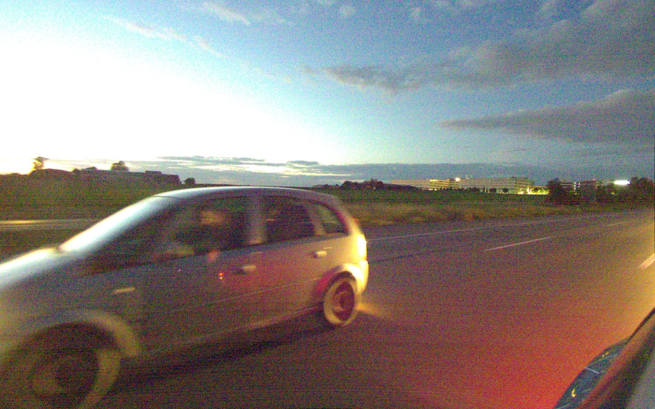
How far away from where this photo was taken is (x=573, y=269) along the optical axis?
7458 millimetres

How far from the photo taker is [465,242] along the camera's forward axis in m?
11.9

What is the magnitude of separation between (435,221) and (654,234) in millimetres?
10302

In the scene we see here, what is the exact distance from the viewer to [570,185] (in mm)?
58702

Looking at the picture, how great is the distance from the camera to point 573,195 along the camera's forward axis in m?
61.2

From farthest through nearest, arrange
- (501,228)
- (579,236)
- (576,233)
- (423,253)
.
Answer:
1. (501,228)
2. (576,233)
3. (579,236)
4. (423,253)

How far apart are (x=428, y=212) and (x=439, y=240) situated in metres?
11.5

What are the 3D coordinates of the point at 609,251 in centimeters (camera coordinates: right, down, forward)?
(858, 146, 1014)

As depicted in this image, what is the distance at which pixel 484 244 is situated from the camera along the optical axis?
11.3m

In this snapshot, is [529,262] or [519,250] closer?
[529,262]

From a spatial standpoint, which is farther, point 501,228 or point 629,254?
point 501,228

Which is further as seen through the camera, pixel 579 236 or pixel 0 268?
pixel 579 236

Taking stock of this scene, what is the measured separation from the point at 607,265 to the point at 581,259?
0.68 metres

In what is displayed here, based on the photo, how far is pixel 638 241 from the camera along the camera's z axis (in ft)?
41.6

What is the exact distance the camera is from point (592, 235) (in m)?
14.6

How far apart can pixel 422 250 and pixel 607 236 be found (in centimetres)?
1014

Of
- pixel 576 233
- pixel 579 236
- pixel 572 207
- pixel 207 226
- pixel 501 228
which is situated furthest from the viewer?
pixel 572 207

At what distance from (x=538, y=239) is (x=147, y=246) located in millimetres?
14111

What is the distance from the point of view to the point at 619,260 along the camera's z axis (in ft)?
28.3

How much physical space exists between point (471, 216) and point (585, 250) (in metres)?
16.4

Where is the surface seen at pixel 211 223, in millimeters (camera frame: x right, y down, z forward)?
(-1022, 204, 3096)

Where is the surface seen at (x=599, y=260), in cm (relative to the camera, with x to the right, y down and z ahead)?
(700, 146, 856)

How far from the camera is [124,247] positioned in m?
3.29
